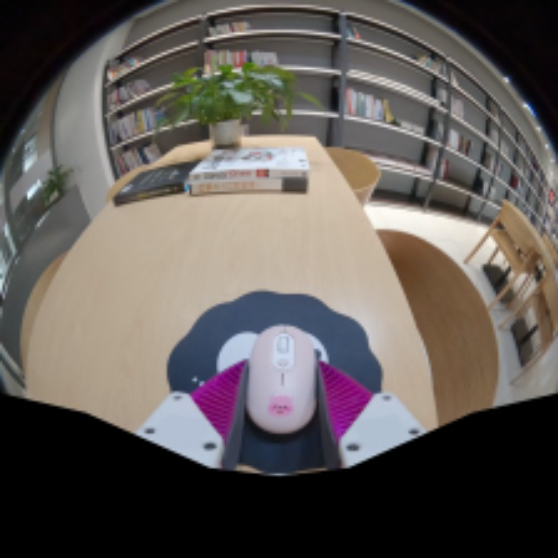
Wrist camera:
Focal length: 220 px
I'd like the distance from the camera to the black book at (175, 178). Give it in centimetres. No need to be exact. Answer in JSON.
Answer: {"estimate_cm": 46}
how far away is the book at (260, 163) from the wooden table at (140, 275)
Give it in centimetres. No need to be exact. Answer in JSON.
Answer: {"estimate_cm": 34}
